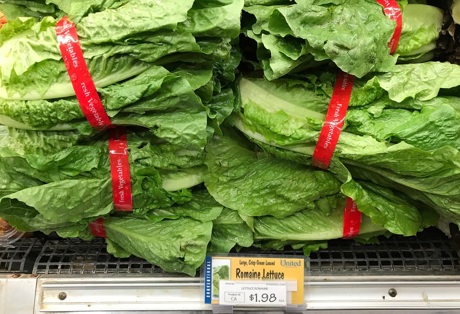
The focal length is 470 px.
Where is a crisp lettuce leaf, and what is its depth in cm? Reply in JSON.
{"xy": [162, 241], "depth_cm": 49.0}
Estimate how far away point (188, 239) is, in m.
0.48
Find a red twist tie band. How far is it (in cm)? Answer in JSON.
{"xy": [80, 75], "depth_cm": 42.6}
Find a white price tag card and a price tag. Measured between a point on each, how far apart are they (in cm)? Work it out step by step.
White price tag card: pixel (252, 293), depth: about 48.8 cm
Price tag: pixel (254, 280), depth: about 49.0 cm
Difference across the image: about 1.3 cm
Depth difference = 49.0 - 48.8 = 0.2 cm
Total distance = sqrt(difference across the image^2 + depth difference^2) = sqrt(1.3^2 + 0.2^2) = 1.3 cm
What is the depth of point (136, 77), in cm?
43.7
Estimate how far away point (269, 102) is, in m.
0.51
